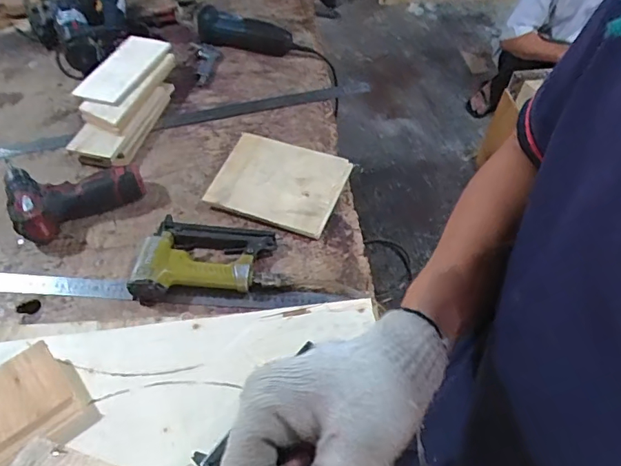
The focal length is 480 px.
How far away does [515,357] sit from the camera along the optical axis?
0.313 metres

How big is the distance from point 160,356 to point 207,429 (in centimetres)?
11.6

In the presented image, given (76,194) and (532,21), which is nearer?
(76,194)

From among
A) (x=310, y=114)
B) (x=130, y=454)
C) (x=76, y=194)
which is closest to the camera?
(x=130, y=454)

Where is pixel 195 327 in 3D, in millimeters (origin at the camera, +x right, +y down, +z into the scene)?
(-154, 126, 642)

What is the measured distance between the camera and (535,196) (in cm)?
30.6

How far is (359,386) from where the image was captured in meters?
0.250

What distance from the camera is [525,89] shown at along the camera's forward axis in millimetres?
1405

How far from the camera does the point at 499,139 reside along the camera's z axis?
154.9cm

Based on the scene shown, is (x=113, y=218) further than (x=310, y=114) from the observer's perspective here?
No

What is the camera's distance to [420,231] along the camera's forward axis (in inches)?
66.91

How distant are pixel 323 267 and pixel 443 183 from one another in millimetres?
1173

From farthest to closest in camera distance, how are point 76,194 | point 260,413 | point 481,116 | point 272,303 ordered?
point 481,116
point 76,194
point 272,303
point 260,413

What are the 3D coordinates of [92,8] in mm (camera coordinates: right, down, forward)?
(-498, -511, 1091)

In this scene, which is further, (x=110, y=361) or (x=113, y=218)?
(x=113, y=218)

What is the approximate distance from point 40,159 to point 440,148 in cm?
139.4

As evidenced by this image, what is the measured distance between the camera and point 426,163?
1.797 meters

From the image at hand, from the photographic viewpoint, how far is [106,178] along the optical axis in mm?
773

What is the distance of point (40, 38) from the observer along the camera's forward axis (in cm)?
107.9

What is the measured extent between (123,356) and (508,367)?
1.589ft

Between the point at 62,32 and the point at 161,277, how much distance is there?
68.7cm

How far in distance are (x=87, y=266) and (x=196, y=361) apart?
25.7 cm

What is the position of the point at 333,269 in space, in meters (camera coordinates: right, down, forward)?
(0.035, 0.055, 0.730)
